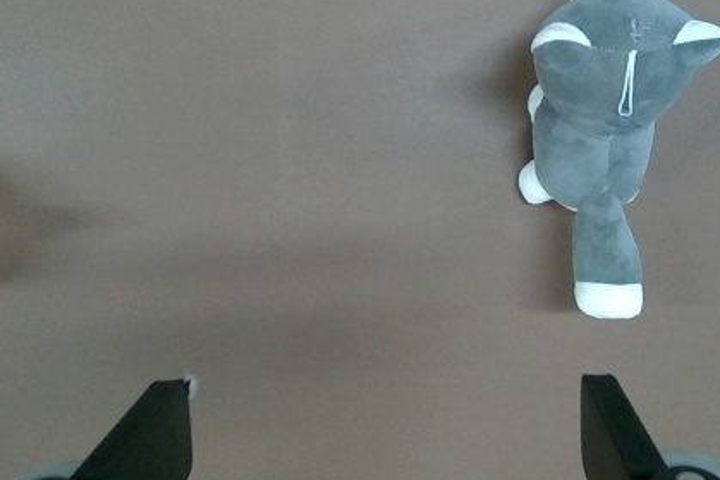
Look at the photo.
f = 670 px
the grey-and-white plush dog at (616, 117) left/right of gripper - Right.
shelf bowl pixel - Shelf bowl not found.
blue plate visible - No.
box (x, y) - Box not found.
